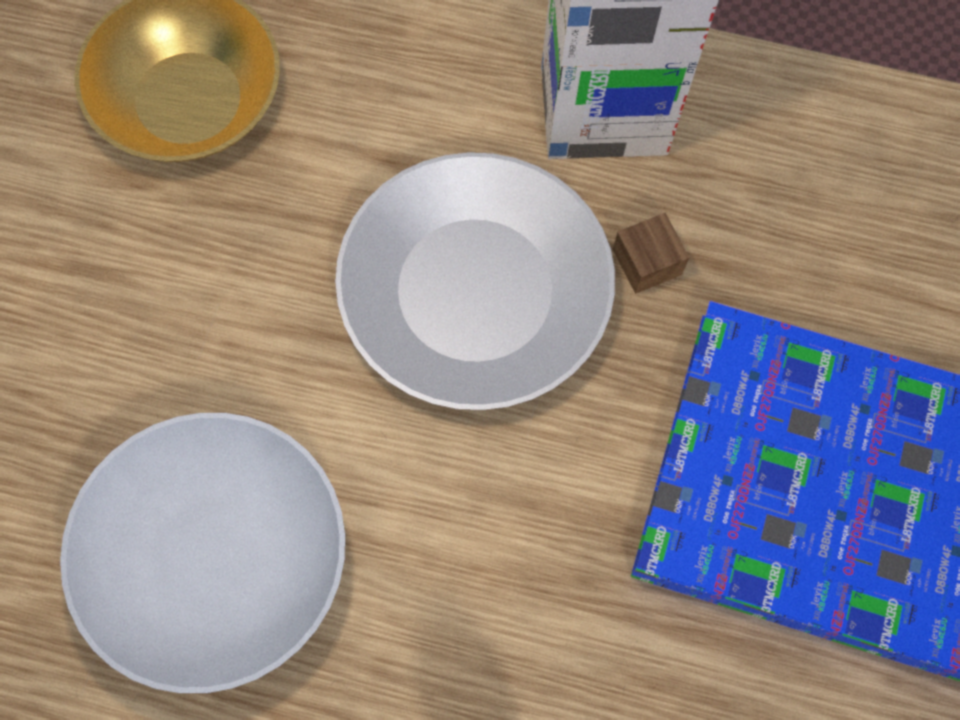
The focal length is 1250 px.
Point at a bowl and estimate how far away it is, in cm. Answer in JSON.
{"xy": [176, 76], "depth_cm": 80.9}
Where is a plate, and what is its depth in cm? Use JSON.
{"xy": [475, 281], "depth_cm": 76.4}
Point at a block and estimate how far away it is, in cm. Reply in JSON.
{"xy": [650, 253], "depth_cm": 74.8}
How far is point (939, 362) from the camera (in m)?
0.76
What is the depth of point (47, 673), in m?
0.69
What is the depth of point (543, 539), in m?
0.72
